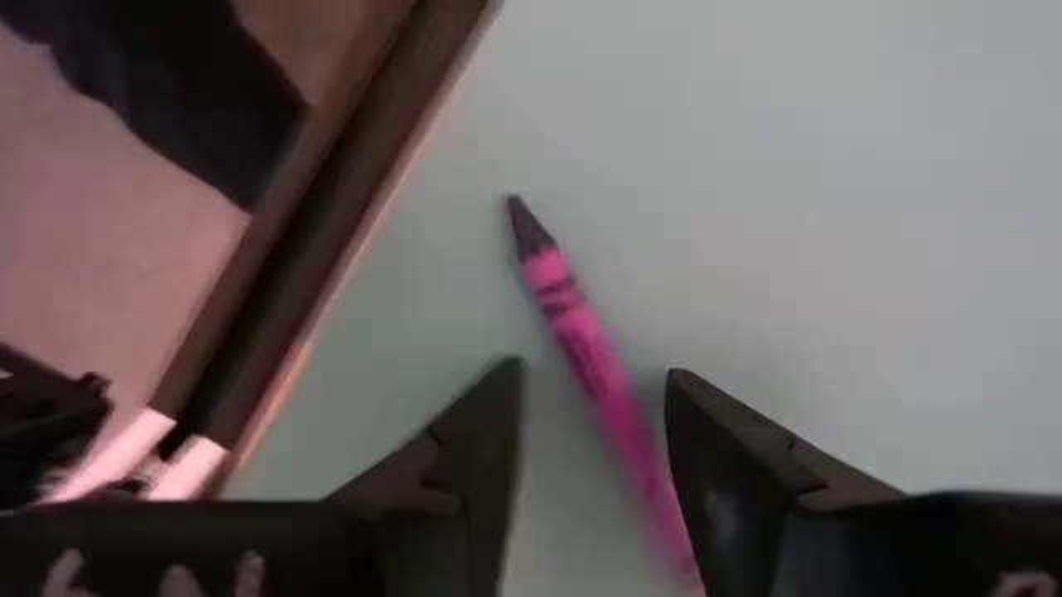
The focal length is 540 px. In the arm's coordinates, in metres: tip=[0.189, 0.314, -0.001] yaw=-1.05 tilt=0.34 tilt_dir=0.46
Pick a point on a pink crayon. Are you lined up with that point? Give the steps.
Pink crayon: pixel (565, 315)
Going straight down, the gripper lands at: (586, 392)
Offset right in the image ≈ -0.004 m
Offset up in the image ≈ 0.015 m
Image right, in the arm's axes = (cos(yaw), sin(yaw)) = (cos(-1.05), sin(-1.05)) = (0.498, -0.867)
Image up, in the arm's axes = (-sin(yaw), cos(yaw)) = (0.867, 0.498)
Move = offset right × image right + offset up × image up = -0.004 × (0.498, -0.867) + 0.015 × (0.867, 0.498) = (0.011, 0.011) m
Goal = tip + move = (0.189, 0.314) + (0.011, 0.011) = (0.200, 0.325) m
Length of the move = √(0.011² + 0.011²) = 0.016 m
Lined up (within 0.02 m)? 0.016 < 0.02, so yes
